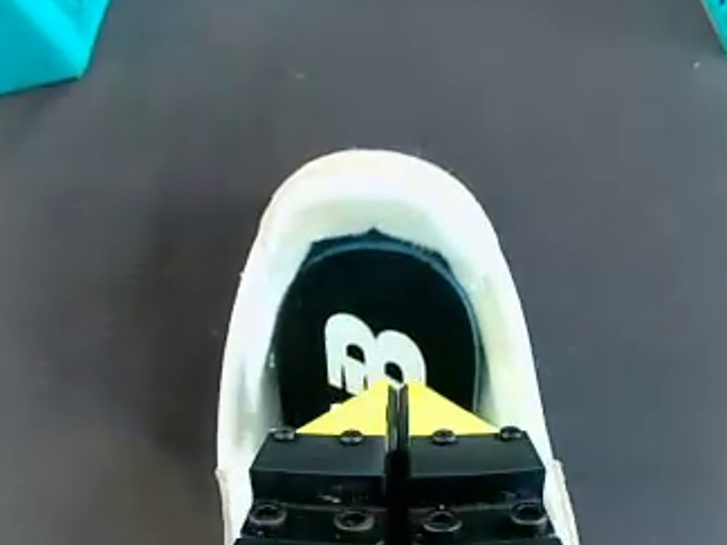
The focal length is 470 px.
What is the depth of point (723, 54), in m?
0.250
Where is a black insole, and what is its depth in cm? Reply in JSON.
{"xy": [364, 288], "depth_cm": 11.6}
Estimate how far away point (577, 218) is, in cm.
21.7
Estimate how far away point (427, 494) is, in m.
0.072
